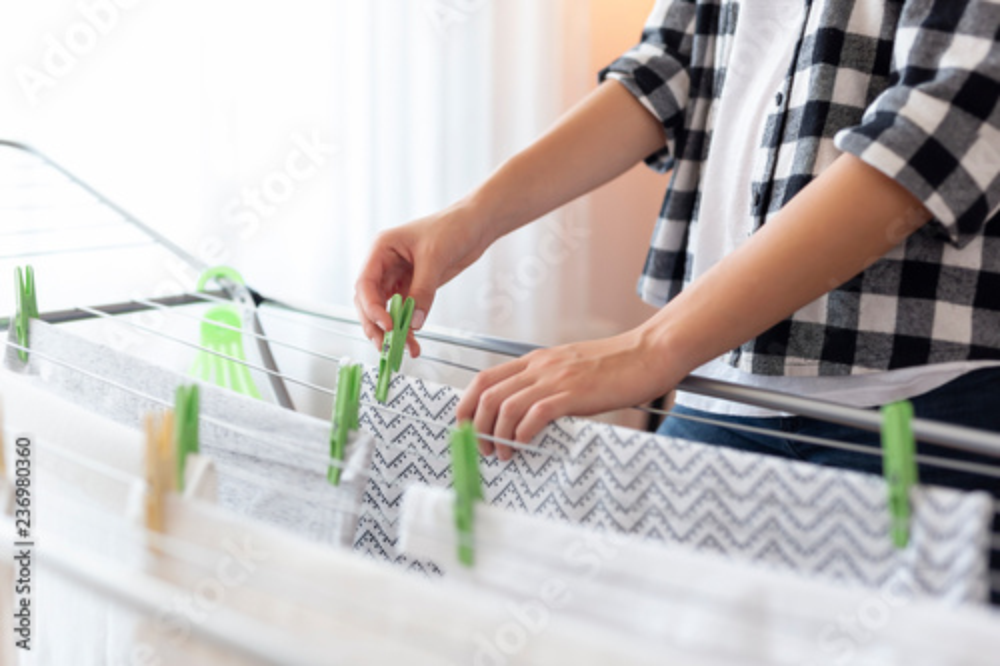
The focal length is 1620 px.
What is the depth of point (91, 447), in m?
1.269
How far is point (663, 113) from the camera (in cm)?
167.3
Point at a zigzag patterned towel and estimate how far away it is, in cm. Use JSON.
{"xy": [685, 501], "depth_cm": 120.0}
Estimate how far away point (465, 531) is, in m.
1.116
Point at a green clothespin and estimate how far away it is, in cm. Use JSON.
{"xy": [899, 467], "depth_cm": 107.8}
